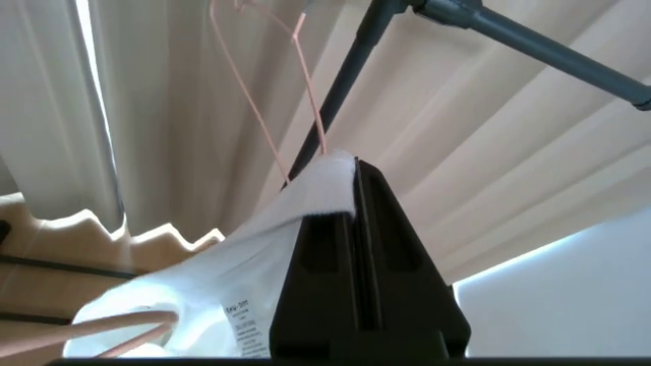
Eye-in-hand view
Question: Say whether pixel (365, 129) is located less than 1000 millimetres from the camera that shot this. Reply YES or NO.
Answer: YES

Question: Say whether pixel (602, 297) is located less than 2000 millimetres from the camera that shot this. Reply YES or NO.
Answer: YES

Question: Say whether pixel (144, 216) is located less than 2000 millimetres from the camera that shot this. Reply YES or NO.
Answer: YES

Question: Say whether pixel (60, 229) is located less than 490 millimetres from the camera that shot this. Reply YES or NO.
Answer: NO

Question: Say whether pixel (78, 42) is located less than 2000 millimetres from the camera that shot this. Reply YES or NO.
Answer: YES

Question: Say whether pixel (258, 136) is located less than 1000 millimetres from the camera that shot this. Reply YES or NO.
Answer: YES

